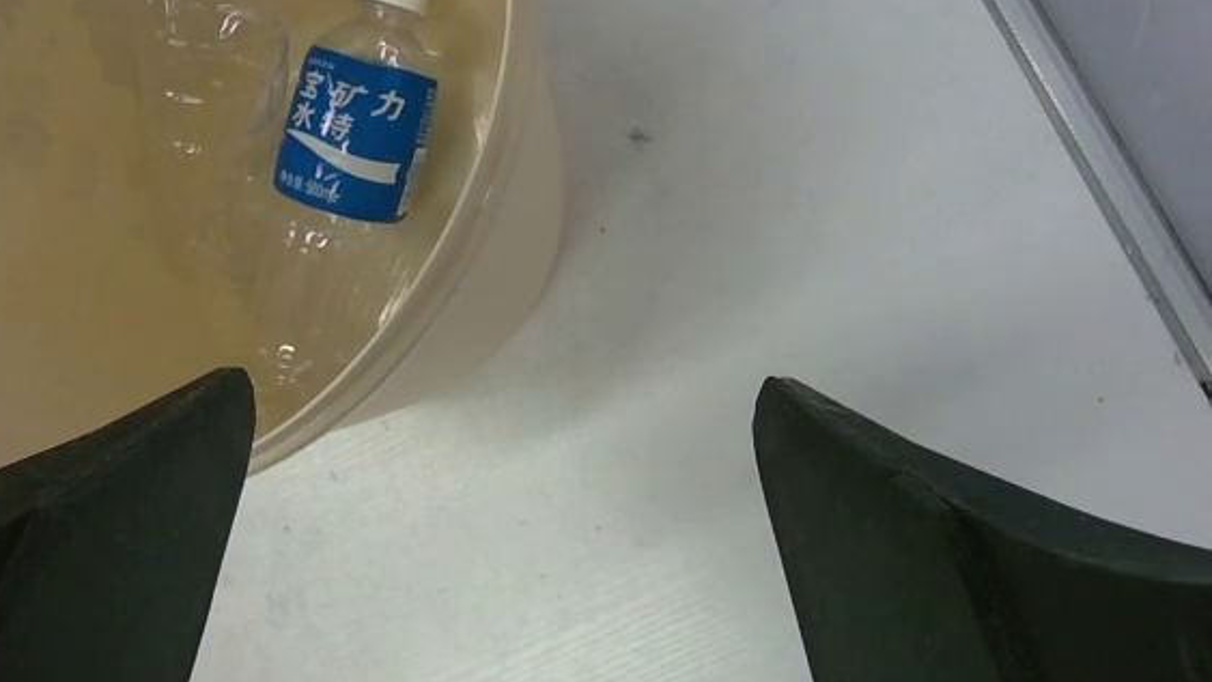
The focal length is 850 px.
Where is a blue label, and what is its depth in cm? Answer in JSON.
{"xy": [358, 125], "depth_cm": 36.1}
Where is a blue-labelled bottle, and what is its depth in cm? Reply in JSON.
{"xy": [339, 265], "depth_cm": 41.1}
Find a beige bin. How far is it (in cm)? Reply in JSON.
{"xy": [9, 308], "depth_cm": 30.4}
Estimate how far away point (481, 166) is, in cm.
19.2
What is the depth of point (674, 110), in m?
0.430
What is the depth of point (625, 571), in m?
0.415
